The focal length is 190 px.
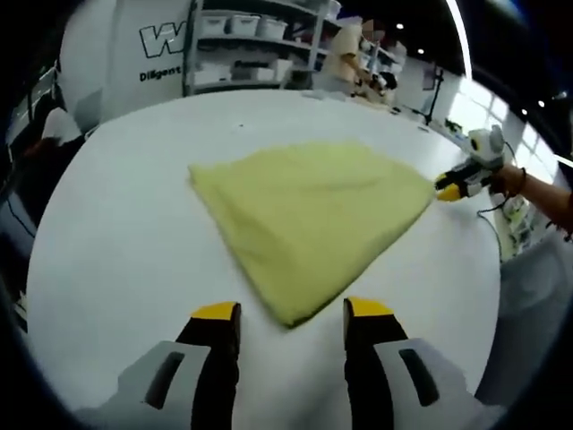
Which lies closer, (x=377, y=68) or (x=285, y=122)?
(x=285, y=122)

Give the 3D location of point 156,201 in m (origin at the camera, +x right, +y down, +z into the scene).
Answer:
(-0.159, -0.016, 0.184)

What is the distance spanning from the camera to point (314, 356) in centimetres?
10.2

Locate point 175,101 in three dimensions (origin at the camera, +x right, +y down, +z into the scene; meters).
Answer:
(-0.494, -0.487, 0.602)

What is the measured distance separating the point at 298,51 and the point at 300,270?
3336 mm

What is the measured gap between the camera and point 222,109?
488mm

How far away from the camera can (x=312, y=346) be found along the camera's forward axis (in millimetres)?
108

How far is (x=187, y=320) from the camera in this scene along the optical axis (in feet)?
0.349

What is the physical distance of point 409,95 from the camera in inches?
141.60

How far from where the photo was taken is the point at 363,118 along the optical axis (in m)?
0.664

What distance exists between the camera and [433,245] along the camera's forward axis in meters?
0.195

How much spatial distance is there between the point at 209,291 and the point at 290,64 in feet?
8.644

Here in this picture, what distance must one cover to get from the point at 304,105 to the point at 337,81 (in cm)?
91.8

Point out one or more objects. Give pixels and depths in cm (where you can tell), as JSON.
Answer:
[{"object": "white table", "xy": [116, 251]}, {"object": "person", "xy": [345, 54]}, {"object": "yellow-green garment", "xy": [309, 210], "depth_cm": 20.0}]

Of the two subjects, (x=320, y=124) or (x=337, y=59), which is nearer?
(x=320, y=124)

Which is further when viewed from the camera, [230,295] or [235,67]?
[235,67]

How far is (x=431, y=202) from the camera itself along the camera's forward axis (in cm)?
27.3

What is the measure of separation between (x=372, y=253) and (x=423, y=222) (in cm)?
12.7
